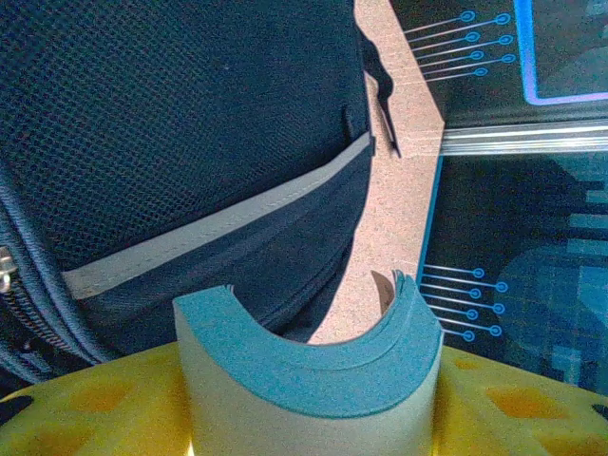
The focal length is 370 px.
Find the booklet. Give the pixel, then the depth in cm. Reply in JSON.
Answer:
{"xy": [313, 380], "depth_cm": 6.5}

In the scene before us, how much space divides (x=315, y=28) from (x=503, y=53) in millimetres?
434

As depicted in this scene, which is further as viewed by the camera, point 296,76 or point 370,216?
point 370,216

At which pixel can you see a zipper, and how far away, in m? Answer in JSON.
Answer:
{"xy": [5, 270], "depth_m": 0.098}

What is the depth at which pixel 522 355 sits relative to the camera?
57.6 cm

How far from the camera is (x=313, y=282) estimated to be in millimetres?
241

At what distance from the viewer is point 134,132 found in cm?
12.0

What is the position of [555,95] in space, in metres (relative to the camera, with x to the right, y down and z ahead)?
(0.391, -0.205, 0.569)

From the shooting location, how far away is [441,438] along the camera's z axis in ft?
0.250

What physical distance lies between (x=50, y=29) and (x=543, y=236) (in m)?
0.699

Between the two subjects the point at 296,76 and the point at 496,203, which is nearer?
the point at 296,76

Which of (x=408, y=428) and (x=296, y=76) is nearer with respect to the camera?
(x=408, y=428)

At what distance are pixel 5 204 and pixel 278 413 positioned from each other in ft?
0.285

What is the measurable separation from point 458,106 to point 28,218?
693 mm

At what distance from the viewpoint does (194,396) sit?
7.4 centimetres

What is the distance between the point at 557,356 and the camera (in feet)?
1.812

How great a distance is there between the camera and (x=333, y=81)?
9.10 inches

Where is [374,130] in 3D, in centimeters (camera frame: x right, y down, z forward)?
(9.0, -12.3, 47.1)

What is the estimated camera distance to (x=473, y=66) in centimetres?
55.5
